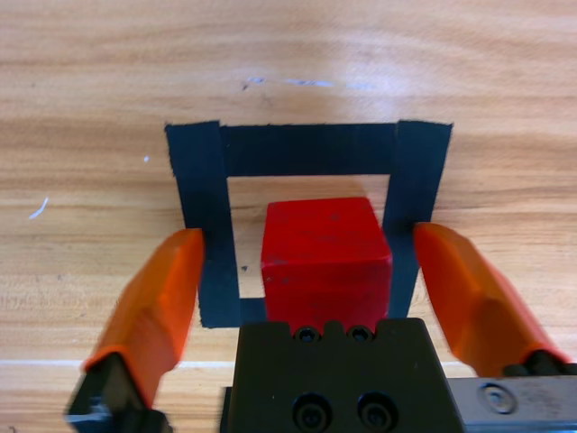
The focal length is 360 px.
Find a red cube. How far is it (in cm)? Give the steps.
Pixel: (325, 255)
Edge pixels: (261, 267), (391, 261)
Span in the image = sqrt((391 - 261)^2 + (267 - 261)^2) = 130 px
True span: about 3.9 cm
Distance = focal length * true span / span in the image = 360 * 3.9 / 130 = 10.8 cm
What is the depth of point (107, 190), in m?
0.14
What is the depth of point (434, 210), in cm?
14.3
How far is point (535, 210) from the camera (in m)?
0.14
